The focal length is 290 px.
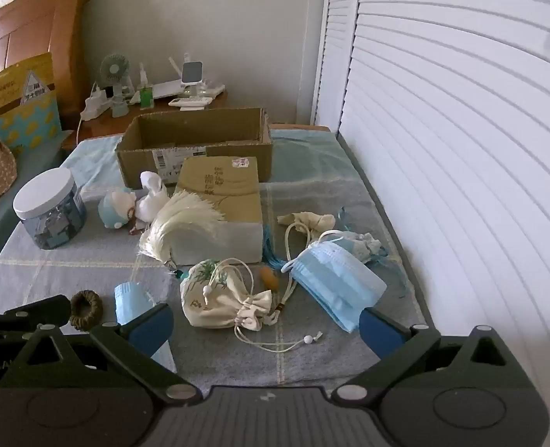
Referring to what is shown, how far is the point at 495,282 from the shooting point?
185mm

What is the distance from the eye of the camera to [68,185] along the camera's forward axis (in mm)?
304

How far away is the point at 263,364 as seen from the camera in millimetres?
225

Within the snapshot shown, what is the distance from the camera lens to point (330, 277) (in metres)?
0.257

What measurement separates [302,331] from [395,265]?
0.458 ft

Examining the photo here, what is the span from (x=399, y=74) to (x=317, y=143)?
22.2 centimetres

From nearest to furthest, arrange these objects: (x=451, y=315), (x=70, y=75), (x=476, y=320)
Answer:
(x=476, y=320) < (x=451, y=315) < (x=70, y=75)

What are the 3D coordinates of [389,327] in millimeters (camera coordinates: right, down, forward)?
(43, 38, 98)

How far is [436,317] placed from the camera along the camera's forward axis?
265 mm

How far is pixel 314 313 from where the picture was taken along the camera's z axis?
0.873 feet

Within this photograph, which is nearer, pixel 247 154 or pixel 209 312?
pixel 209 312

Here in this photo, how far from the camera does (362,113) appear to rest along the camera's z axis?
48.7 centimetres

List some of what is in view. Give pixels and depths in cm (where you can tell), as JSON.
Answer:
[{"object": "closed brown box", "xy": [219, 204], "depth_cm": 28.6}, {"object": "brown braided ring", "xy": [86, 310]}, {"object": "cream drawstring pouch", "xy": [221, 301], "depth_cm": 24.4}, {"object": "white tassel fan", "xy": [176, 223], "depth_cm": 25.8}, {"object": "open cardboard box", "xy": [196, 146]}]

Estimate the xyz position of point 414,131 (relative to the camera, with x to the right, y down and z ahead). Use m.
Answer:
(0.173, -0.116, 0.318)

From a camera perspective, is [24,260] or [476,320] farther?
[24,260]

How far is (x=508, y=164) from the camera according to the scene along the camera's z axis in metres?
0.171

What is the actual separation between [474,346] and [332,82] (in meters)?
0.851

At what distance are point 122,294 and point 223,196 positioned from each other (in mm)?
140
